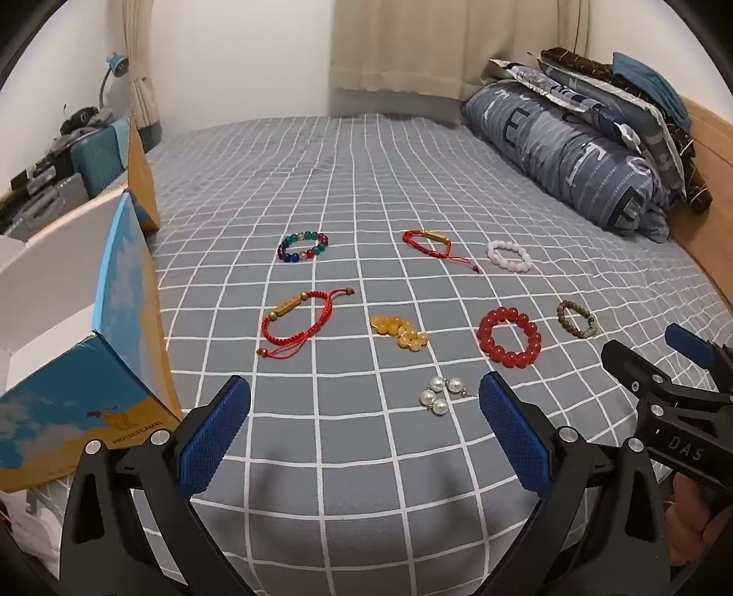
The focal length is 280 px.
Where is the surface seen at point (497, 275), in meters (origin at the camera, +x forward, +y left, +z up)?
(0.319, -0.164, 0.032)

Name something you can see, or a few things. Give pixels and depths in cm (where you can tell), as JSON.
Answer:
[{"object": "grey bedsheet", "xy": [366, 160], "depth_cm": 70.1}, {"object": "multicolour bracelet", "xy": [303, 246]}, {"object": "amber bracelet", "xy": [400, 332]}, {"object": "pearls", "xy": [428, 396], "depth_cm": 19.5}, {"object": "red cord", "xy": [298, 321]}, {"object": "pink bracelet", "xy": [509, 256]}]

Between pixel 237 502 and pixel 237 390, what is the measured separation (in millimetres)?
103

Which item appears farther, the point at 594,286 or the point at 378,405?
the point at 594,286

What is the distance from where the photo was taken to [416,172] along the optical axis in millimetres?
651

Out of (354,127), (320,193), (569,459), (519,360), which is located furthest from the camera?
(354,127)

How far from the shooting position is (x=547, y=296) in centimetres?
29.7

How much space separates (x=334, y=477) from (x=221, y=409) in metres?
0.11

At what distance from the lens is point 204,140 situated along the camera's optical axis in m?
0.84

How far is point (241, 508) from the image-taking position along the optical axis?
0.13m

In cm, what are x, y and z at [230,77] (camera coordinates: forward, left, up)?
(81.2, 56.9, 95.1)

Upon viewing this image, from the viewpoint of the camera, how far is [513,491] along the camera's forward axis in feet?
0.45

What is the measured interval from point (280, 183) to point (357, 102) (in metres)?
0.74

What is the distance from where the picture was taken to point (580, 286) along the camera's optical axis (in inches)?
12.42

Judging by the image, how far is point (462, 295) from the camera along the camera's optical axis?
0.949 ft

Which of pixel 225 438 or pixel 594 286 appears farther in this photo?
pixel 594 286

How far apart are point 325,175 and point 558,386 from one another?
593 millimetres

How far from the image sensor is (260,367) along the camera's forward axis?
0.22 m
